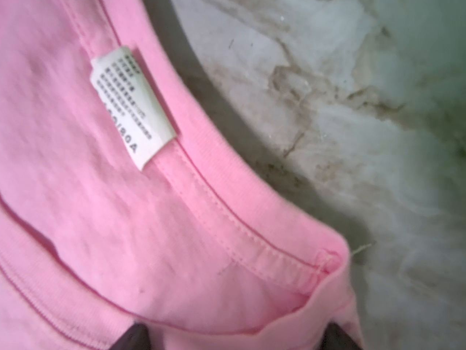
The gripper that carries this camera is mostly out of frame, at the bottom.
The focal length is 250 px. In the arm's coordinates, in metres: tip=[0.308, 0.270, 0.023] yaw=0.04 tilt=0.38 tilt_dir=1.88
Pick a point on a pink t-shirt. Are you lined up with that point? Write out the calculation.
Pink t-shirt: at (49, 246)
Where the gripper would land: (236, 337)
Offset right in the image ≈ -0.069 m
Offset up in the image ≈ 0.034 m
Image right, in the arm's axes = (cos(yaw), sin(yaw)) = (cos(0.04), sin(0.04)) = (0.999, 0.040)
Image up, in the arm's axes = (-sin(yaw), cos(yaw)) = (-0.040, 0.999)
Move = offset right × image right + offset up × image up = -0.069 × (0.999, 0.040) + 0.034 × (-0.040, 0.999) = (-0.070, 0.031) m
New position = tip + move = (0.308, 0.270) + (-0.070, 0.031) = (0.238, 0.301) m
Length of the move = √((-0.070)² + 0.031²) = 0.077 m
Lined up (within 0.02 m)? 0.077 ≥ 0.02, so no
